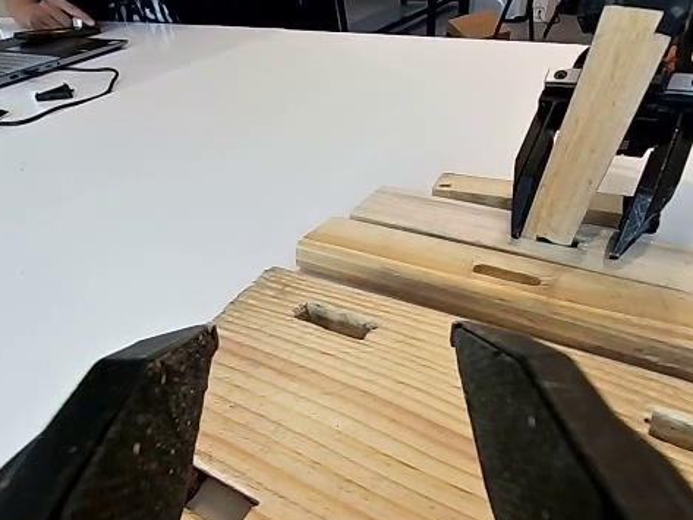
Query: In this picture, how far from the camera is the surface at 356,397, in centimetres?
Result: 15.7 cm
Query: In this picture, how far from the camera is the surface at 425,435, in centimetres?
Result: 14.6 cm
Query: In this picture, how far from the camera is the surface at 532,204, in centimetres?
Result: 23.9 cm
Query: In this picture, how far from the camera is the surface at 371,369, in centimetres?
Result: 16.8 cm
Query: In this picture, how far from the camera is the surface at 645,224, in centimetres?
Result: 23.0 cm
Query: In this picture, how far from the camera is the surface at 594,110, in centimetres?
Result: 21.4 cm
